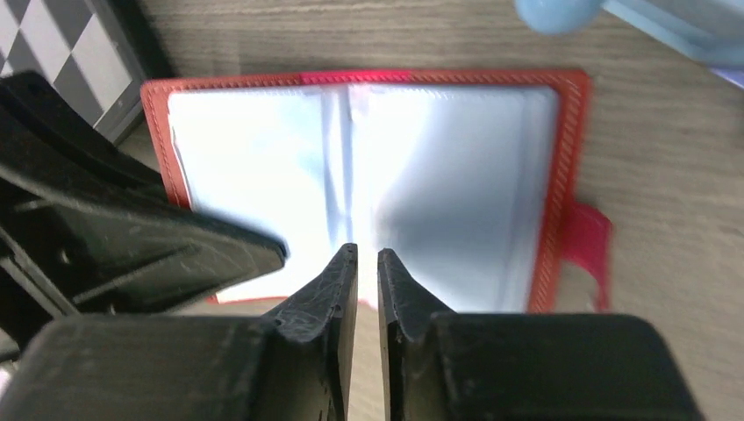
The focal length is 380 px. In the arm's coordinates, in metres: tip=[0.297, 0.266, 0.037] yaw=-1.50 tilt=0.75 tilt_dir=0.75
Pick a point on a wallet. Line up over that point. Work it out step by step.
Wallet: pixel (409, 161)
Going straight down, the gripper lands at: (379, 245)
Gap right in the image ~ 0.014 m
Gap up in the image ~ 0.036 m
Image right, in the arm's axes = (cos(yaw), sin(yaw)) = (cos(-1.50), sin(-1.50)) = (0.071, -0.997)
Image up, in the arm's axes = (-sin(yaw), cos(yaw)) = (0.997, 0.071)
Move = gap right * image right + gap up * image up = 0.014 * (0.071, -0.997) + 0.036 * (0.997, 0.071) = (0.037, -0.011) m
Target = tip + move = (0.297, 0.266) + (0.037, -0.011) = (0.334, 0.255) m
Length of the move = sqrt(0.037**2 + (-0.011)**2) = 0.039 m
Lined up before moving (within 0.02 m)? 0.039 >= 0.02, so no
